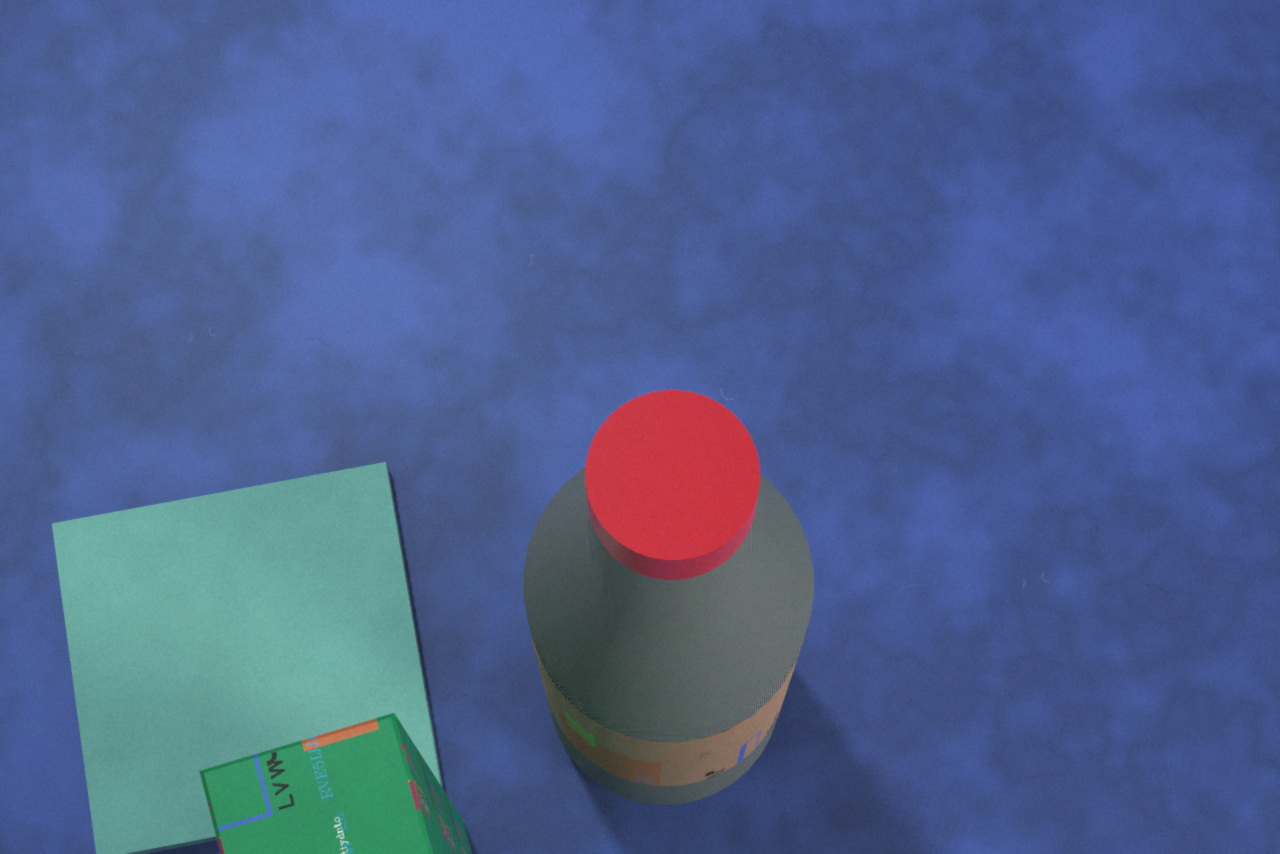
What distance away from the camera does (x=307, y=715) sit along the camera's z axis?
65.4 centimetres

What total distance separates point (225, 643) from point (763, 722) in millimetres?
156

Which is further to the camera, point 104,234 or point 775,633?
point 104,234

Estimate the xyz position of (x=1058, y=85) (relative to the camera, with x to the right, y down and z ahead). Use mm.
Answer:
(115, -94, 705)

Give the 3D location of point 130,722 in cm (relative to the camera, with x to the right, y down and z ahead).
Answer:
(-12.9, 7.5, 65.4)

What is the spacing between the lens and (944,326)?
27.07 inches

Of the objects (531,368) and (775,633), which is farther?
(531,368)

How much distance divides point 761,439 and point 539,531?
162mm

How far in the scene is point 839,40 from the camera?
70.9cm

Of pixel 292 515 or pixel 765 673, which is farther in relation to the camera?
pixel 292 515

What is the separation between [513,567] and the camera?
0.67 m

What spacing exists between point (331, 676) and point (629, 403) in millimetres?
237

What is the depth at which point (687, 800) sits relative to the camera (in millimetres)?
651

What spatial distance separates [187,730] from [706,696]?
19.1 cm

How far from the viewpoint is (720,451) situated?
17.35 inches

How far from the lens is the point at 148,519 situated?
66.7cm

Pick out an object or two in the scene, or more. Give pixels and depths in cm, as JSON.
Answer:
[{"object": "tile", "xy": [232, 640], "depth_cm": 65.9}]

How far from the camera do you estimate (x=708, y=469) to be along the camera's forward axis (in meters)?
0.44
